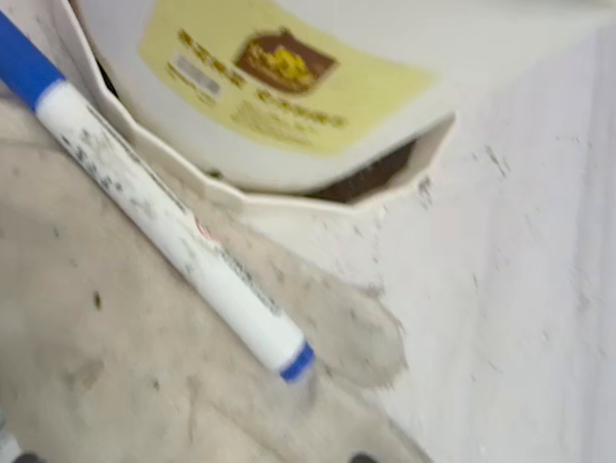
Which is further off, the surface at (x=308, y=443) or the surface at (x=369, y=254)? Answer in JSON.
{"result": "surface at (x=369, y=254)"}
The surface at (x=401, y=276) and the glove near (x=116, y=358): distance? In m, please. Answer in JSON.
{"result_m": 0.108}
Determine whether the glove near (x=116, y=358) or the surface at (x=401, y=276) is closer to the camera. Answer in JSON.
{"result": "glove near (x=116, y=358)"}
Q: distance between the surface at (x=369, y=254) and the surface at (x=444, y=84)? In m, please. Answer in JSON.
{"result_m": 0.096}
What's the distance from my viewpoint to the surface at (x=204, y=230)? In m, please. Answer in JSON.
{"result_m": 0.181}
